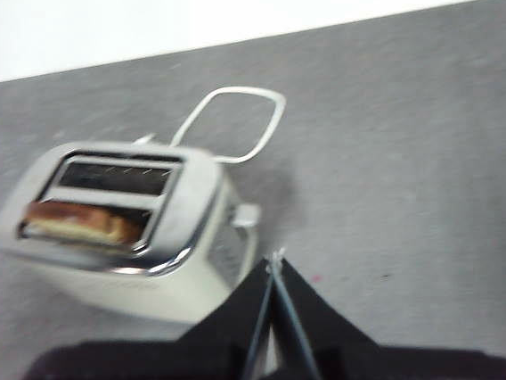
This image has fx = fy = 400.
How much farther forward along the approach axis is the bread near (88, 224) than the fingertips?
22.6 centimeters
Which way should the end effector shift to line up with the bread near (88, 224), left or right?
left
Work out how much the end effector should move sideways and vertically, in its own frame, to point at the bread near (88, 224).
left by 17.9 centimeters, down by 9.7 centimeters
